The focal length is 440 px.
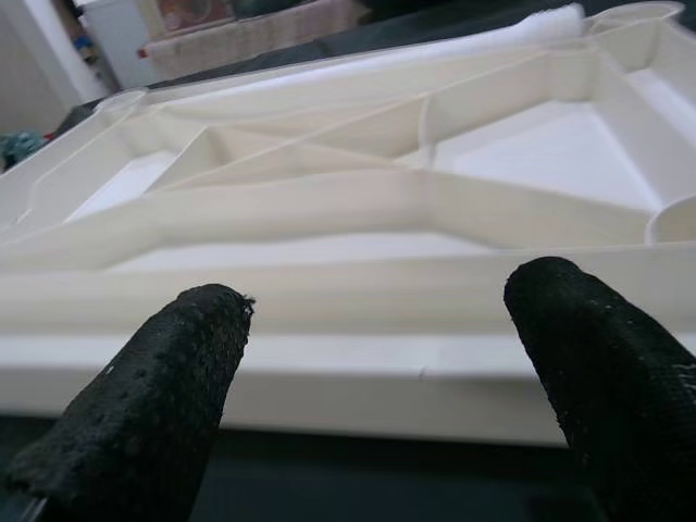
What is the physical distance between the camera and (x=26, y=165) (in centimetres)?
30.2

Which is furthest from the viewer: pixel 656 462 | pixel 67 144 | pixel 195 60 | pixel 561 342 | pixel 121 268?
pixel 195 60

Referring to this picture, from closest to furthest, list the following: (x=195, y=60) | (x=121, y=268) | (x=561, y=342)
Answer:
(x=561, y=342), (x=121, y=268), (x=195, y=60)

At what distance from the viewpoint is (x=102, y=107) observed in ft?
1.20

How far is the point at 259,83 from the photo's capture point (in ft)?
1.13

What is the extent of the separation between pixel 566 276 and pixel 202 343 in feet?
0.23

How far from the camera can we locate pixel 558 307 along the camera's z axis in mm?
82

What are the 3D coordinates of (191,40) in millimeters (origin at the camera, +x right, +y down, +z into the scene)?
(-348, -476, 939)

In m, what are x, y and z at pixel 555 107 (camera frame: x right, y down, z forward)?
(0.126, -0.099, 0.278)

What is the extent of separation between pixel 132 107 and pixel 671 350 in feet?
1.32

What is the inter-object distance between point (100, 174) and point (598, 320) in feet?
1.20

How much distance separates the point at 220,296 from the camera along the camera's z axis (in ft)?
0.30

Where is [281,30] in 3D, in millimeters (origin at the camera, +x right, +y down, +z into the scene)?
(-160, -504, 955)

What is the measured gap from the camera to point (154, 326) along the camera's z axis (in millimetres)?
75

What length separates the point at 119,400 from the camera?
60 millimetres

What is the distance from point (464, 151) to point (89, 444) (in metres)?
0.24

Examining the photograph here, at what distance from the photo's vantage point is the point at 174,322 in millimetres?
77

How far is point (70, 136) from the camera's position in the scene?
0.34 meters

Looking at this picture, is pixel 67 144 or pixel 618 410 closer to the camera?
pixel 618 410

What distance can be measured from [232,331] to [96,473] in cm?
4.1

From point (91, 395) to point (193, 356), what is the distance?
0.02m

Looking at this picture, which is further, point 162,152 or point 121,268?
point 162,152

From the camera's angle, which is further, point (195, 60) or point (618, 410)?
point (195, 60)
